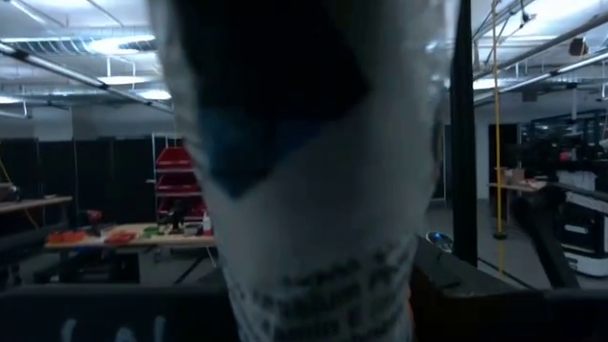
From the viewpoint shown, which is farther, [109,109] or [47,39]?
[109,109]

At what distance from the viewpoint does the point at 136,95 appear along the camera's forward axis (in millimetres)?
4791

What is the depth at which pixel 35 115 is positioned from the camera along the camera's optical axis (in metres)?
4.722

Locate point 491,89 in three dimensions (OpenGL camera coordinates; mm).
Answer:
(2925, 1273, -4794)

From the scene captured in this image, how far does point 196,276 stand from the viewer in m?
3.605

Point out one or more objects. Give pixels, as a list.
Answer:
- box (315, 268)

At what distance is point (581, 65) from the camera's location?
14.153 feet

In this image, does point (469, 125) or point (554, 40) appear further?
point (554, 40)

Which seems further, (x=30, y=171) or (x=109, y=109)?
(x=109, y=109)

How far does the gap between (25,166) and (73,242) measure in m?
2.533

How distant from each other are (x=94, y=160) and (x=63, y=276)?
2.305 meters

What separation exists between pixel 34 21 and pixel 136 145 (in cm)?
181.4

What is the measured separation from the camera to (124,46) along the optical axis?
407.9 cm

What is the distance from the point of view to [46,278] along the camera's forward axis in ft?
8.537

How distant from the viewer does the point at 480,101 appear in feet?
15.631

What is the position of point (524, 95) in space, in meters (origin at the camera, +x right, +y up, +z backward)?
(3.389, 1.153, -4.714)

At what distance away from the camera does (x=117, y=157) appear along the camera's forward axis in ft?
14.652

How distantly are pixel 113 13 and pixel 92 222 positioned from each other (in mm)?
2541
